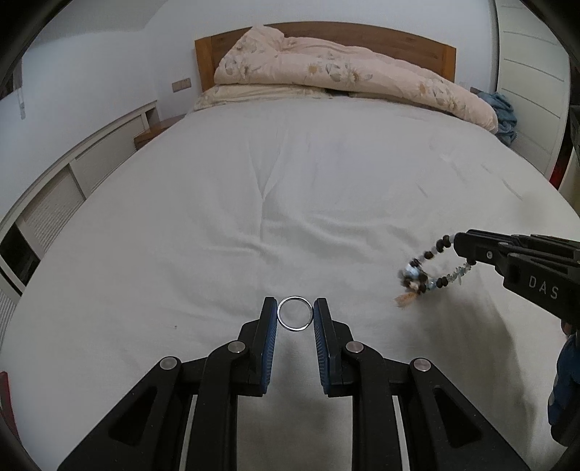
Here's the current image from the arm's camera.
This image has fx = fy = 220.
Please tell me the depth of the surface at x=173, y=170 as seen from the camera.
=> 40.7 centimetres
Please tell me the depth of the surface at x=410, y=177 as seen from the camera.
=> 32.6 centimetres
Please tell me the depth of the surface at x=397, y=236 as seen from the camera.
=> 23.2 centimetres
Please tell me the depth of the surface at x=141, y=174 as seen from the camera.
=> 42.9 centimetres
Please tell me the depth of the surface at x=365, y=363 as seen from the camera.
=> 6.5 centimetres
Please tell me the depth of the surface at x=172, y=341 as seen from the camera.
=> 16.1 centimetres
